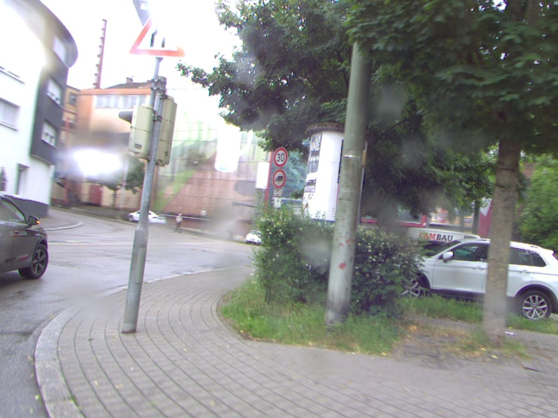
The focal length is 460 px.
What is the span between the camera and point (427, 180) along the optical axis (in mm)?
10758

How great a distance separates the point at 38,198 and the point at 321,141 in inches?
1169

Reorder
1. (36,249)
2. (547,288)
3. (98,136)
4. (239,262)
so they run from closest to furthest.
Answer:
(547,288) < (36,249) < (239,262) < (98,136)

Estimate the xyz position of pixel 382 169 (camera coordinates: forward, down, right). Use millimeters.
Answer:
(10497, -869, 2399)

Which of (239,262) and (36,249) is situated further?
(239,262)

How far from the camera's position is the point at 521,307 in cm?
908

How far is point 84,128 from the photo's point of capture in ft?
233

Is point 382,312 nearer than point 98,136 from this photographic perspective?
Yes

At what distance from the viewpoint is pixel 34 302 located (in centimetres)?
773

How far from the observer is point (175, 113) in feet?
21.2

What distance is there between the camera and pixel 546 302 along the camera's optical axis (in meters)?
8.96

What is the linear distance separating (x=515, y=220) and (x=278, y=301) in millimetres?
3696

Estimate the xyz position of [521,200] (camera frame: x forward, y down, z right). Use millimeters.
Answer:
(5971, -121, 3332)

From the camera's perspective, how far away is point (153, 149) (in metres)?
6.09

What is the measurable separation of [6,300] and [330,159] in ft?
19.3

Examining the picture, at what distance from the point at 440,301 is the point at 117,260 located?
1070 cm

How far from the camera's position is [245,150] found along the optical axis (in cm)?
5851

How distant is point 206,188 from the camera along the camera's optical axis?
60486mm

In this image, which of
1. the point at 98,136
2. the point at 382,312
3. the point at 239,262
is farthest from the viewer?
the point at 98,136

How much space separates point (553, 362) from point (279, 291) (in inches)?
161

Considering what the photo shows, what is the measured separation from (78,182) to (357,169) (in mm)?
70693

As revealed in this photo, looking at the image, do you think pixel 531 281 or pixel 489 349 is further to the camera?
pixel 531 281

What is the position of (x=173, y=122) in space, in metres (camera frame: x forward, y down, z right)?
(6.43, -1.08, -1.36)
